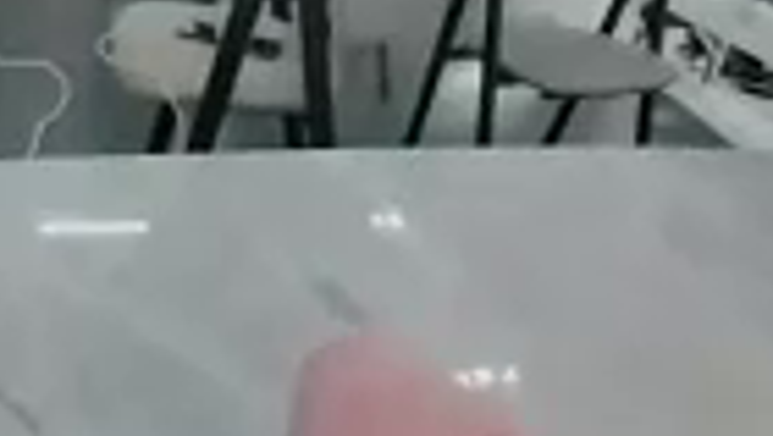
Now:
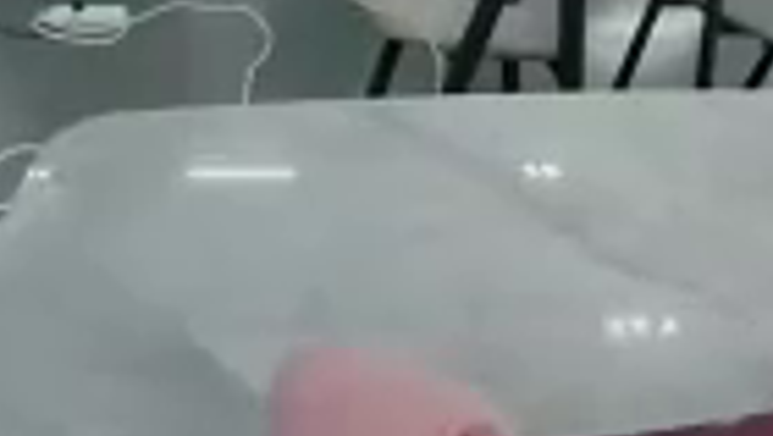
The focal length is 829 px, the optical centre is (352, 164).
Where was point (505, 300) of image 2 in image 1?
out of view
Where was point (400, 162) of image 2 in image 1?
out of view
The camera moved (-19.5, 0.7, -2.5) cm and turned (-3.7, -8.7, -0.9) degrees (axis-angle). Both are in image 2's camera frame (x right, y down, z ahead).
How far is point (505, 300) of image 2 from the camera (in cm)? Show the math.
Same point in image 1: out of view, so can't triangulate
Depth by eye: about 26.5 cm
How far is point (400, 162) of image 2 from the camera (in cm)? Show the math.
Same point in image 1: out of view, so can't triangulate
Depth by eye: about 33.1 cm
